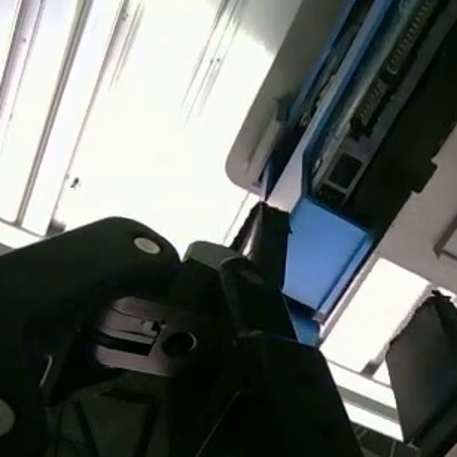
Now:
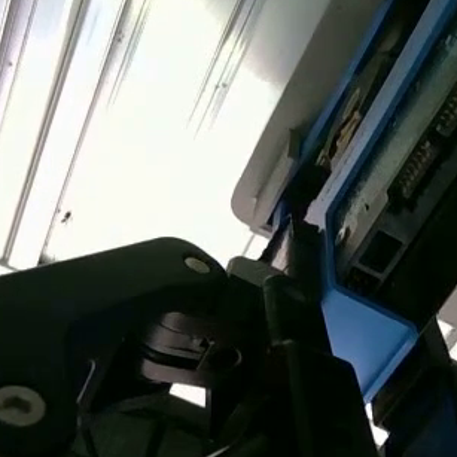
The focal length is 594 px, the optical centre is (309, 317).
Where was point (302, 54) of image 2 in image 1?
[288, 30]
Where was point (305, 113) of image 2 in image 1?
[291, 85]
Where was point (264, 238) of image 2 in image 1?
[254, 196]
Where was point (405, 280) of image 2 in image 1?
[371, 194]
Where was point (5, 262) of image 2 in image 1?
[18, 225]
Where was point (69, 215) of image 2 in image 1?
[77, 181]
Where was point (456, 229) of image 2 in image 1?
[409, 151]
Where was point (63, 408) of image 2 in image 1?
on the gripper
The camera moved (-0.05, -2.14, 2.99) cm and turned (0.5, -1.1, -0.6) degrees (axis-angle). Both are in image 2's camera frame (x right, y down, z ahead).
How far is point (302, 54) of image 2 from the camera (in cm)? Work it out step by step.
Same point in image 1: (288, 30)
Lens distortion: small
Corrected for the turn = (288, 30) rotated by (-0.5, 1.1, 0.6) degrees = (302, 36)
Shift in y = 36 - 54 = -18 px
Pixels from centre = 36 - 317 = -281 px
Depth = (focal length · move down - pixels from centre · move ahead) / shift = (594 · (-2.14) - (-281) · 2.99) / (-18) = (-1271.16 - (-840.19)) / (-18) = -430.97 / (-18) = 23.9 cm
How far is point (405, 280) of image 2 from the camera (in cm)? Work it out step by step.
Same point in image 1: (371, 194)
Lens distortion: small
Corrected for the turn = (371, 194) rotated by (-0.5, 1.1, 0.6) degrees = (384, 200)
Shift in y = 200 - 280 = -80 px
Pixels from centre = 200 - 317 = -117 px
Depth = (focal length · move down - pixels from centre · move ahead) / shift = (594 · (-2.14) - (-117) · 2.99) / (-80) = (-1271.16 - (-349.83)) / (-80) = -921.33 / (-80) = 11.5 cm
